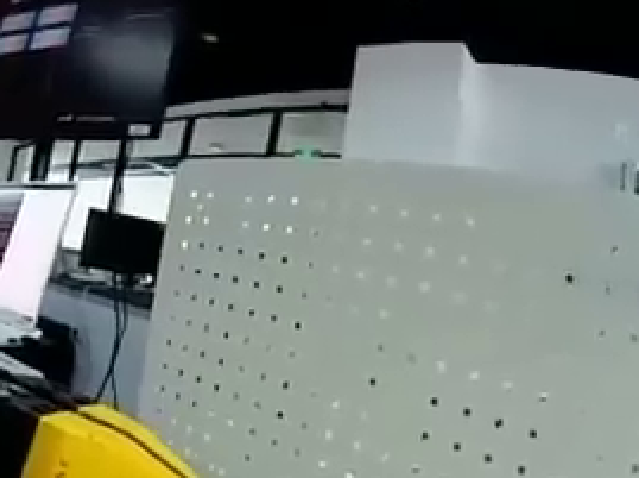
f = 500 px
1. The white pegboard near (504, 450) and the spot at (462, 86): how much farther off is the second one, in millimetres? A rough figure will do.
about 2508mm
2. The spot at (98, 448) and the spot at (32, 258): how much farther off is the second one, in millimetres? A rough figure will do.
about 617mm
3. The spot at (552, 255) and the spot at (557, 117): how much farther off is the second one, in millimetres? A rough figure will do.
about 2332mm
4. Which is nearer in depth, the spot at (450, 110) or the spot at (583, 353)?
the spot at (583, 353)
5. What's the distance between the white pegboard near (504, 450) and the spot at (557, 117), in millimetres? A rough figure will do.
about 2799mm
